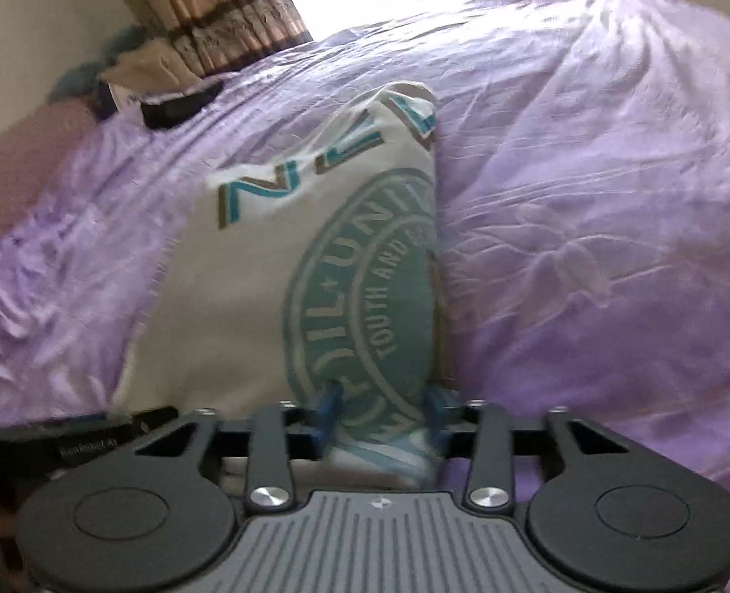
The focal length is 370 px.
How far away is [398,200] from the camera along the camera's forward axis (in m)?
0.186

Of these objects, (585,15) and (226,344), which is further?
(585,15)

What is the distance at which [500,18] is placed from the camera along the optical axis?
61.2 cm

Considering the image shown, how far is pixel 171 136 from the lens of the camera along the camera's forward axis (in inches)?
32.93

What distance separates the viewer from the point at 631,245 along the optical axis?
144mm

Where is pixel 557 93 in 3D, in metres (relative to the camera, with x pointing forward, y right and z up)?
(0.286, 0.183, 0.196)

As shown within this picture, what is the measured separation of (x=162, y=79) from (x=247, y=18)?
458 mm

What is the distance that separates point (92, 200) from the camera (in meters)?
0.714

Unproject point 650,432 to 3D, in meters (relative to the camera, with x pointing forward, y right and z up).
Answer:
(0.097, 0.100, -0.048)

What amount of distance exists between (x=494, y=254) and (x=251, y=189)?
0.490 feet

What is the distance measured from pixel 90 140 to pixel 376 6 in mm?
1993

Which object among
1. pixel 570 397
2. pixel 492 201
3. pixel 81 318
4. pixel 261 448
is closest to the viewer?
pixel 261 448

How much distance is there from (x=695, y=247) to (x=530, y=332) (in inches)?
3.90

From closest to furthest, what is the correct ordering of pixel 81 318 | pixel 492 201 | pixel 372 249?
pixel 372 249
pixel 492 201
pixel 81 318

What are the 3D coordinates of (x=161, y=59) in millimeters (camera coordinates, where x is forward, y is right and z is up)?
(1209, -896, 1027)

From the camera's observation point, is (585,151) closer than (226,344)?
No

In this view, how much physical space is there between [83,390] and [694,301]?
43.4 centimetres

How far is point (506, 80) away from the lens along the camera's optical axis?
13.34 inches

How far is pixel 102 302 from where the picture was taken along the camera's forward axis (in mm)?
357

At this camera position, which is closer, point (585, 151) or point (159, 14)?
point (585, 151)

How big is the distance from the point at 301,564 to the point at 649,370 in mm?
134

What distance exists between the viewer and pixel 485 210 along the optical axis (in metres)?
0.201

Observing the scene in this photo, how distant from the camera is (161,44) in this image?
1250 millimetres
